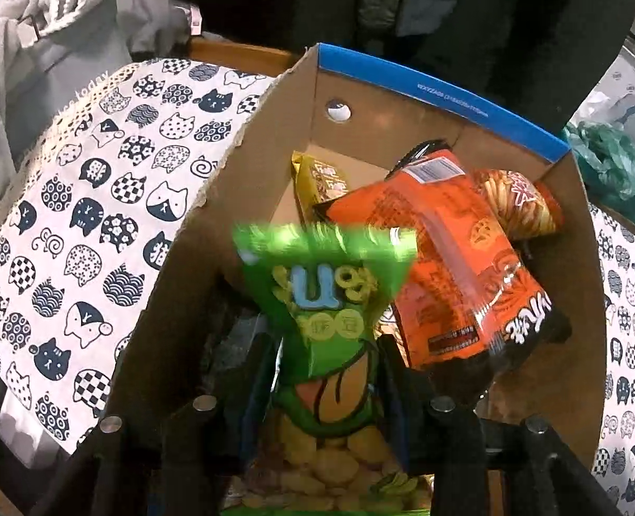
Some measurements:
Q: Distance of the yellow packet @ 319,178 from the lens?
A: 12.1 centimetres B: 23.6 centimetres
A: B
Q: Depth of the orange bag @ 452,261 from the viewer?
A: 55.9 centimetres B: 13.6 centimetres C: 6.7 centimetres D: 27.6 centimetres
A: B
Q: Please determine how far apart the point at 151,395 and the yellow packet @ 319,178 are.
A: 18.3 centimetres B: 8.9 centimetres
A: A
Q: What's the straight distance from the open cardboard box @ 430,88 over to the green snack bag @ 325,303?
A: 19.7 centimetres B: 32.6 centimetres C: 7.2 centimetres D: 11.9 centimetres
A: A
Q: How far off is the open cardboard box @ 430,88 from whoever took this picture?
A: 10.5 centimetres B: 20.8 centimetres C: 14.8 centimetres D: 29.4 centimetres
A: B
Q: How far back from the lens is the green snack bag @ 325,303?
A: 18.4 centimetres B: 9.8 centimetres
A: B
